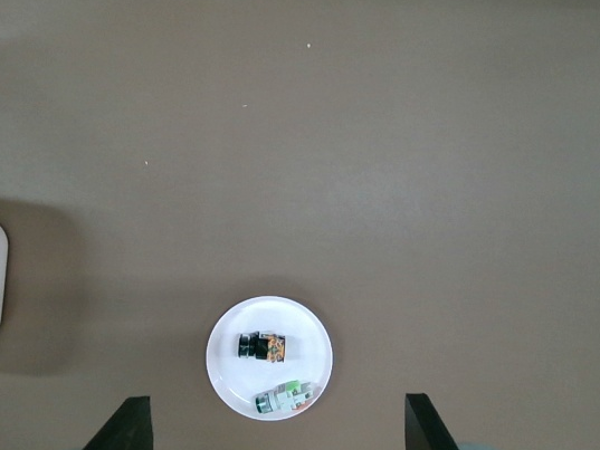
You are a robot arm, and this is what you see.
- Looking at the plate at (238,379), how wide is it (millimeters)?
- Approximately 185 millimeters.
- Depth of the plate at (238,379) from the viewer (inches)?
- Somewhere near 25.4 inches.
